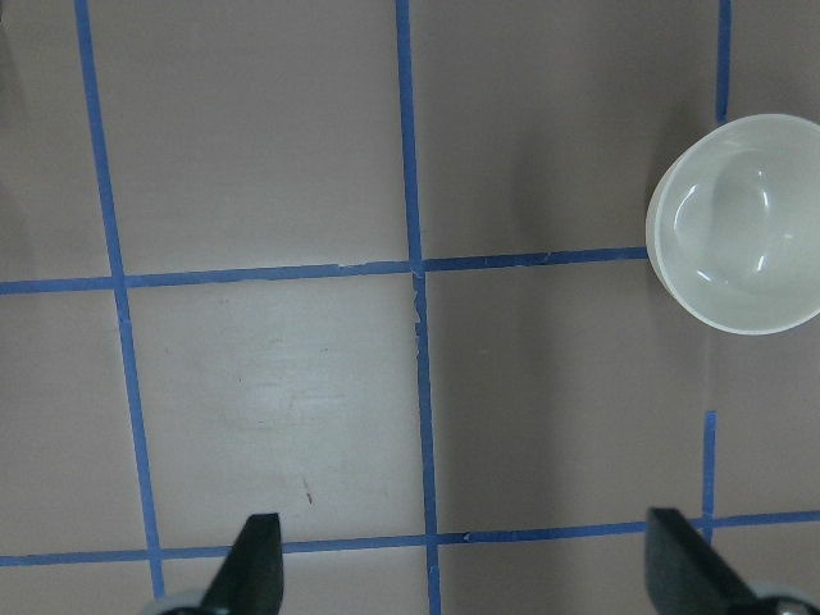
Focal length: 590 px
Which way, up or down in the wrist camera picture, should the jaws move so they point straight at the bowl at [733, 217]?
up
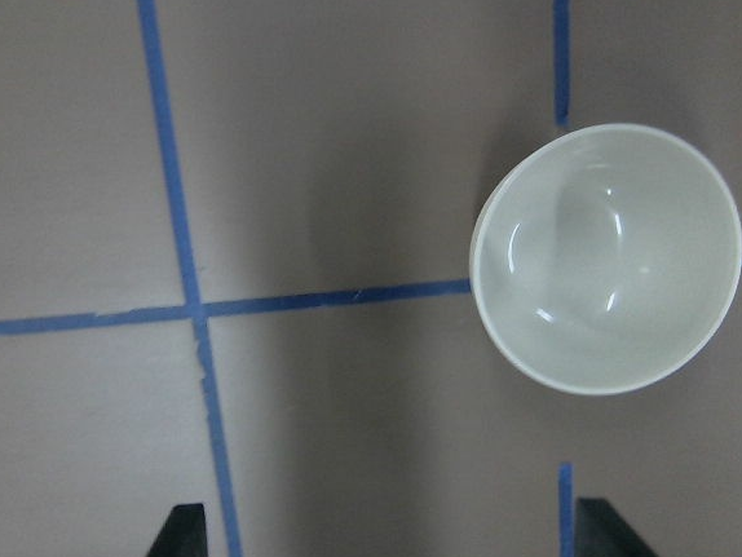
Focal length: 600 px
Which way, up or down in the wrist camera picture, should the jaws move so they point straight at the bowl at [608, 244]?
up
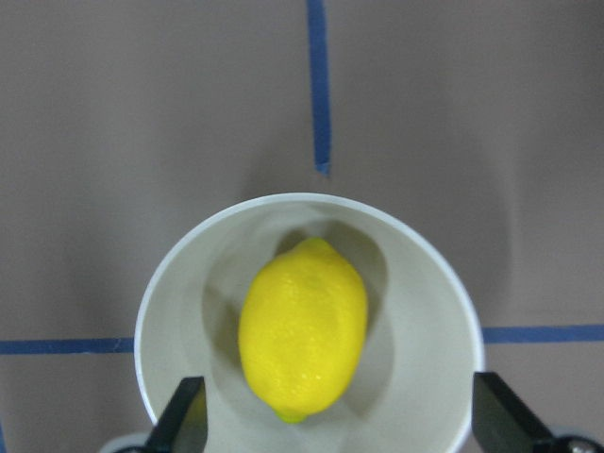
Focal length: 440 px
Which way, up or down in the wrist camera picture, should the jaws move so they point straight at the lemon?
up
